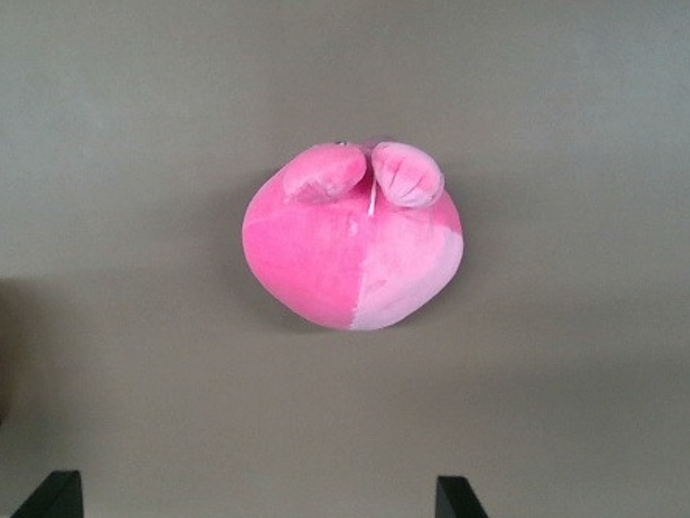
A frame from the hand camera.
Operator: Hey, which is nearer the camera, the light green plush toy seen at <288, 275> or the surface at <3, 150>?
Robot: light green plush toy not found
